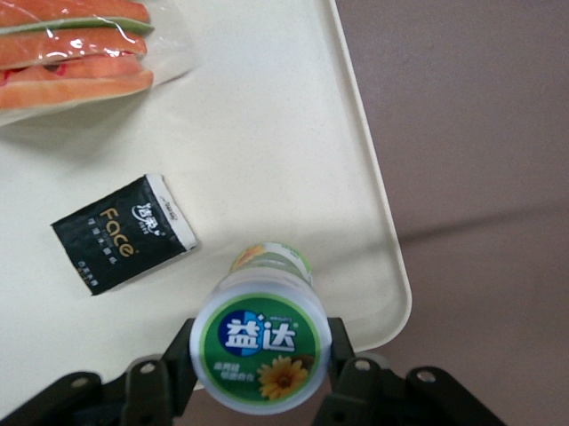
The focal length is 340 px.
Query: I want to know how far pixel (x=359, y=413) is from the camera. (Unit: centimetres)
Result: Roughly 8 cm from the viewpoint.
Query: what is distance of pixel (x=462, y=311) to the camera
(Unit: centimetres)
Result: Estimated at 23 cm.
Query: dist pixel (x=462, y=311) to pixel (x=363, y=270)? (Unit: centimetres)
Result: Just about 8 cm.
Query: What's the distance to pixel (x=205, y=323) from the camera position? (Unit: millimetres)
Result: The depth is 127 mm.
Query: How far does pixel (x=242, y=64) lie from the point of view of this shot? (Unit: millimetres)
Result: Estimated at 218 mm.
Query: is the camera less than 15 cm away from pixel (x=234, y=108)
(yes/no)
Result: No.
